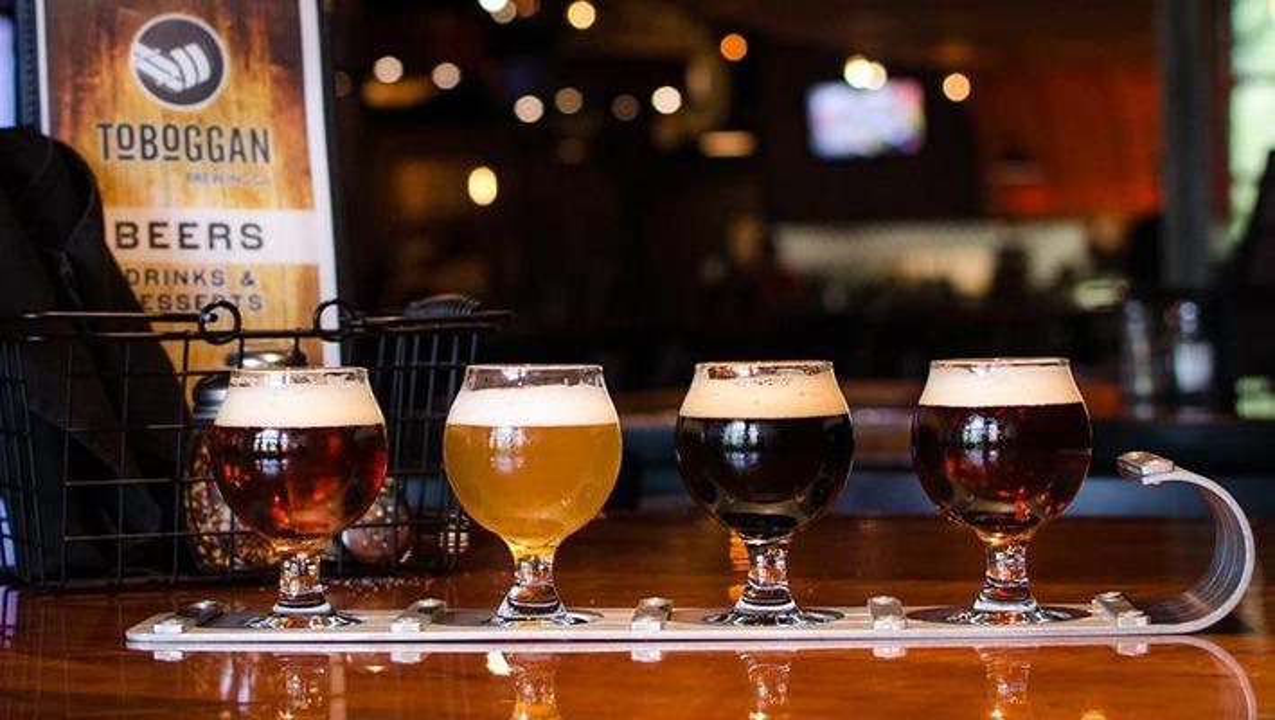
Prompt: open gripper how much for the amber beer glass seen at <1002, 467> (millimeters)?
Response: 65 mm

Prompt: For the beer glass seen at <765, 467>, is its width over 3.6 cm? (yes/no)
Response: Yes

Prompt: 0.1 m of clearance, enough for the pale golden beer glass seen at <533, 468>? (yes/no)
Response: Yes

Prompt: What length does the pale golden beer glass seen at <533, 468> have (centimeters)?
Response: 9.6 cm

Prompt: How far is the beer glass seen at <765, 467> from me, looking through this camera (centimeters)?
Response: 110.5 cm

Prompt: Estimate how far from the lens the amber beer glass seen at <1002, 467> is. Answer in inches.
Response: 43.3 in

